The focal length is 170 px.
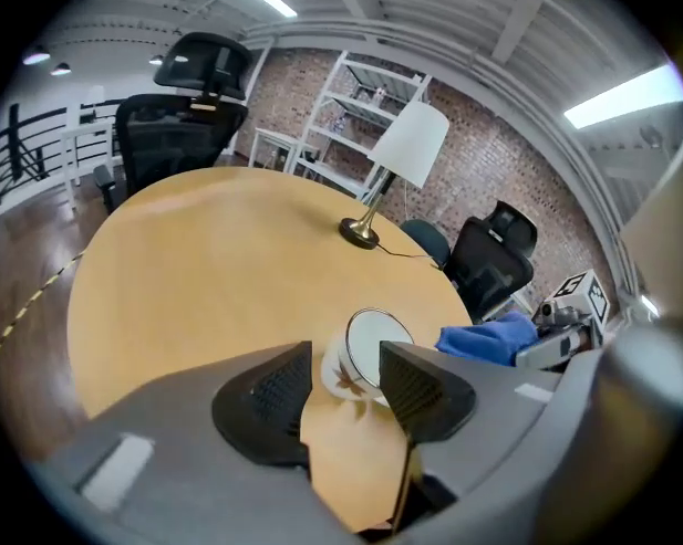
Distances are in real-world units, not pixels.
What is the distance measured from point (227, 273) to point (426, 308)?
42.2 cm

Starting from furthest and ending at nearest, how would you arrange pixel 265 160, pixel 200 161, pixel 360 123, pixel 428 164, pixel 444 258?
pixel 265 160
pixel 360 123
pixel 444 258
pixel 200 161
pixel 428 164

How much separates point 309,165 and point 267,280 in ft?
6.356

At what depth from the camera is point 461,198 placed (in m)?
1.735

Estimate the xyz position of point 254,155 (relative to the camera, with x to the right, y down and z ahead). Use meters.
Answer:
(-1.327, -1.761, 2.025)

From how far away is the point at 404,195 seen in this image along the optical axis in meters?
2.015

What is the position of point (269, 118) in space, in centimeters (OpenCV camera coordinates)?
(-126.6, -267.3, 212.6)

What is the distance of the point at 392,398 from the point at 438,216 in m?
2.399

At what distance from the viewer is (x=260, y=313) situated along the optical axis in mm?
207

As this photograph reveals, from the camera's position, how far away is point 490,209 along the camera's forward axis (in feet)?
5.317

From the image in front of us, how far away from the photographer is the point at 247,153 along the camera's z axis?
2594 millimetres

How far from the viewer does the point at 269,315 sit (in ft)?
0.690

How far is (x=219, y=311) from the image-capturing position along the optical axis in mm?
181

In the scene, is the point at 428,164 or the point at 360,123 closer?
the point at 428,164

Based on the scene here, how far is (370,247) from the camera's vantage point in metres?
0.457

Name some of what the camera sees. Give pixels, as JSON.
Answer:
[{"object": "mug", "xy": [358, 360]}]

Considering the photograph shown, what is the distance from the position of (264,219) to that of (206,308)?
24.6 centimetres

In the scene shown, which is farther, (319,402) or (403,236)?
(403,236)
